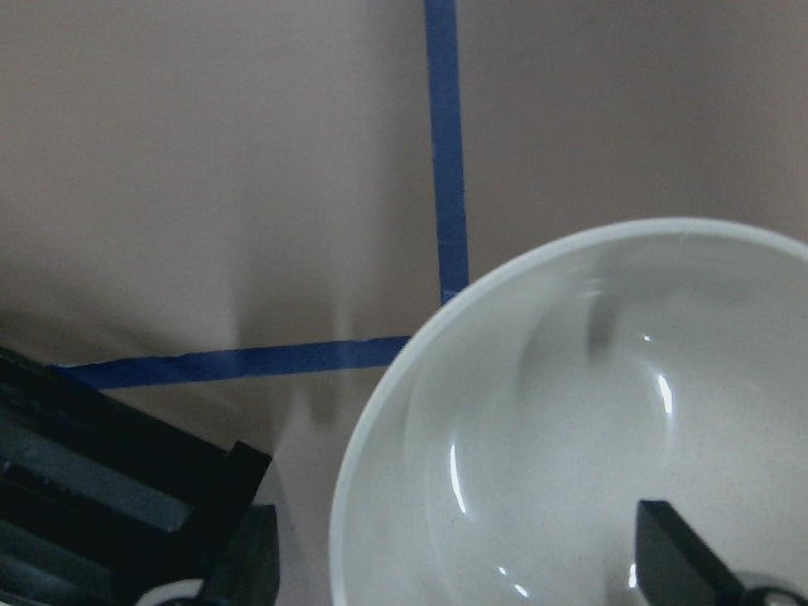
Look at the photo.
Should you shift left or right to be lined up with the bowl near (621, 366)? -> right
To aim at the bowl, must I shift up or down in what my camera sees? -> up
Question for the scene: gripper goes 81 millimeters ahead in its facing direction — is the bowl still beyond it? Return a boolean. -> False
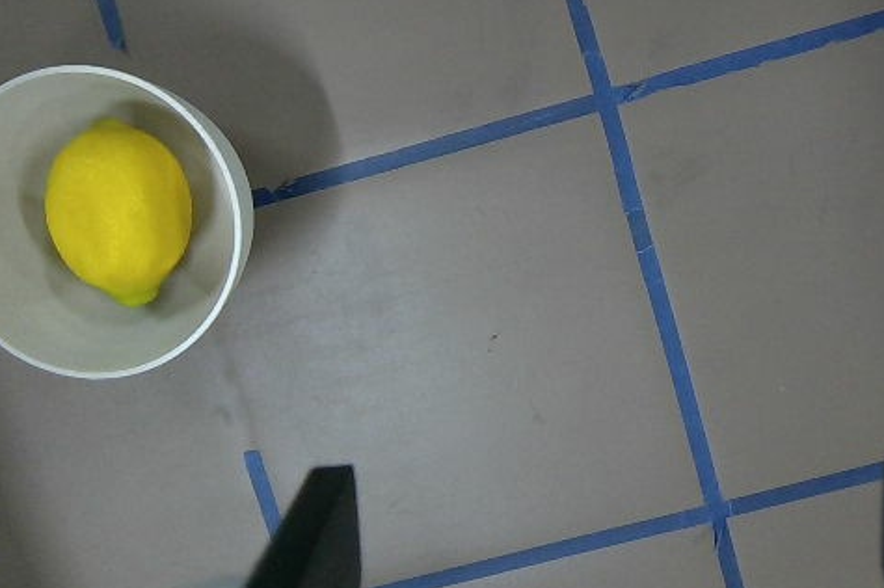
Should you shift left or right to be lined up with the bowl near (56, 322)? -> left
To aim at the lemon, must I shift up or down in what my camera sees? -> up
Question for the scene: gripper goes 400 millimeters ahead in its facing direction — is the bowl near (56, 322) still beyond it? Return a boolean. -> False
